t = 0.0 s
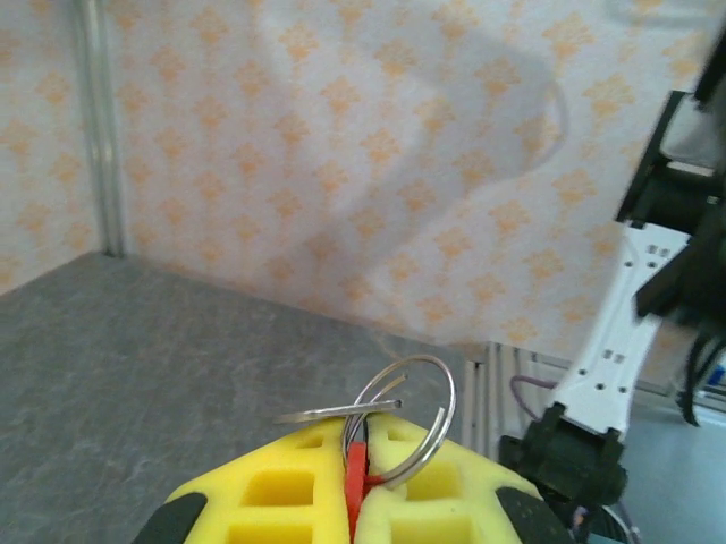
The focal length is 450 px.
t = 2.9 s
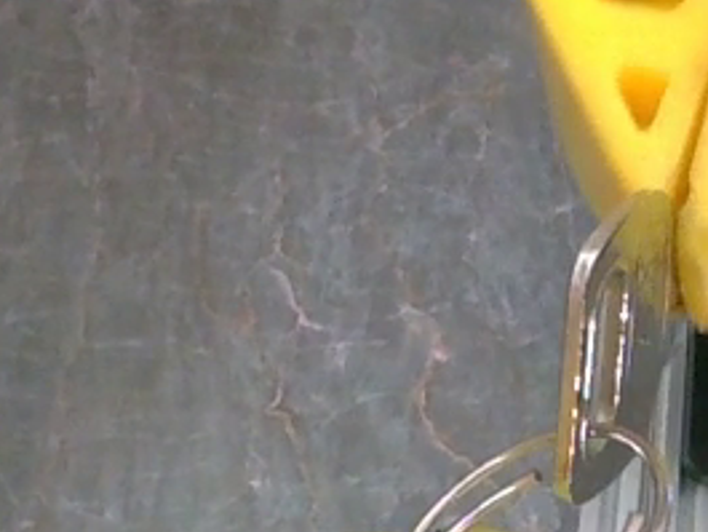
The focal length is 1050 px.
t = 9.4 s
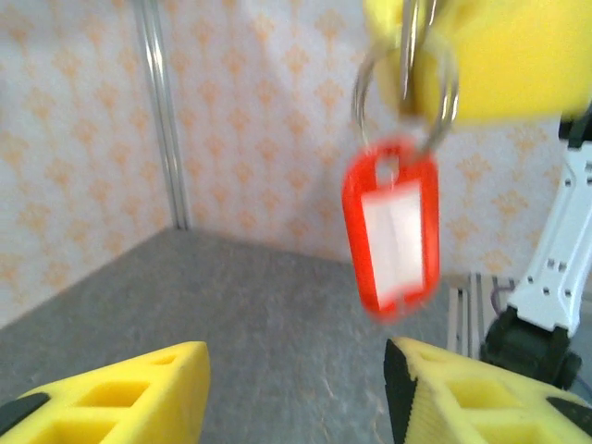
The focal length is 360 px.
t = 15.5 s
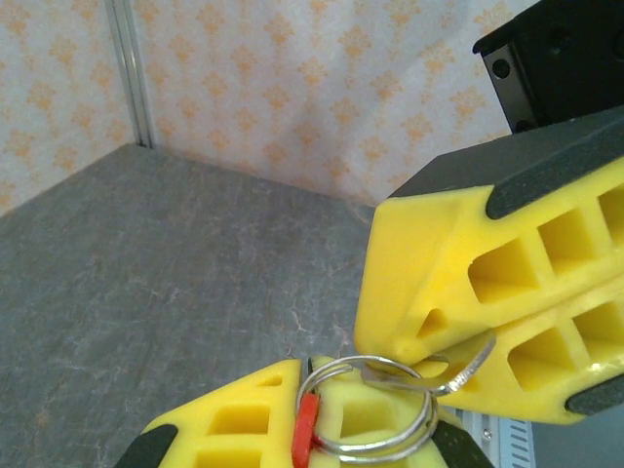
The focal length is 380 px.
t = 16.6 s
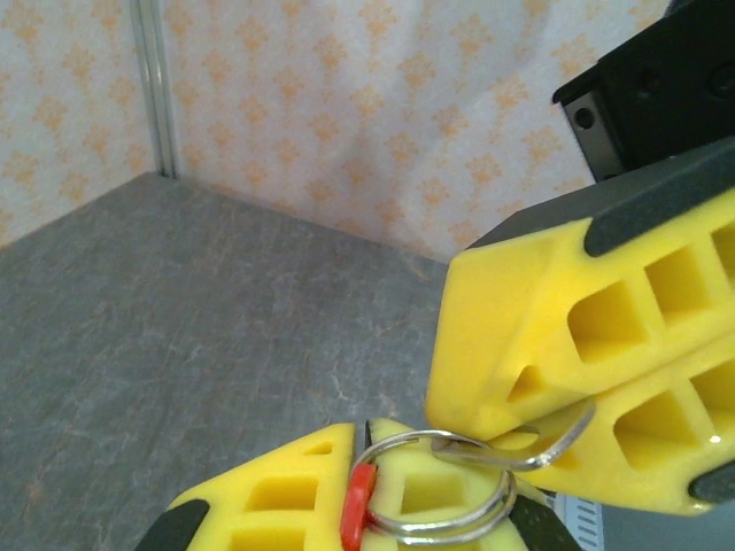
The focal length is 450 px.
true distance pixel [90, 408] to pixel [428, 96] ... 61.6cm.
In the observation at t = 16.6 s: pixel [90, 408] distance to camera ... 48.3cm.
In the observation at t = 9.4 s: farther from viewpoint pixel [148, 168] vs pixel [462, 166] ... Pixel [148, 168].
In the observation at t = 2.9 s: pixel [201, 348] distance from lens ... 48.0cm.
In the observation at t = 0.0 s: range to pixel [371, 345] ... 70.3cm.
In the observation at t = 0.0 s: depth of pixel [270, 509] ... 5.9cm.
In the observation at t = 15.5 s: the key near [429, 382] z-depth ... 6.6cm.
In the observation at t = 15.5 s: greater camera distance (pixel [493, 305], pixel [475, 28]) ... Pixel [475, 28].
